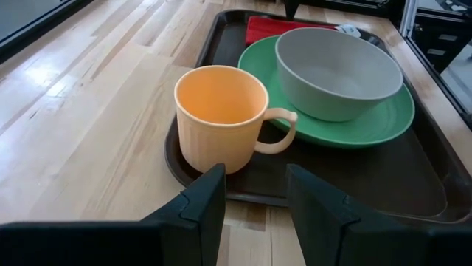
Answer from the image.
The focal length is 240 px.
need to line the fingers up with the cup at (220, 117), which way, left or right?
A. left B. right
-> A
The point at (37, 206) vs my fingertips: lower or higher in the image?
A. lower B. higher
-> A
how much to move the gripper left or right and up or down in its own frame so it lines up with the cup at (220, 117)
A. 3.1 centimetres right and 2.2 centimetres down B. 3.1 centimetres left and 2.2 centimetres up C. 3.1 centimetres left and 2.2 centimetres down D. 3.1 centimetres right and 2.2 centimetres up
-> C
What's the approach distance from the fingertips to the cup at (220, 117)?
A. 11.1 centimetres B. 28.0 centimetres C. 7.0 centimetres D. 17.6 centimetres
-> D
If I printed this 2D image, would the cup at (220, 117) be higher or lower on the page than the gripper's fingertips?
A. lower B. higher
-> B
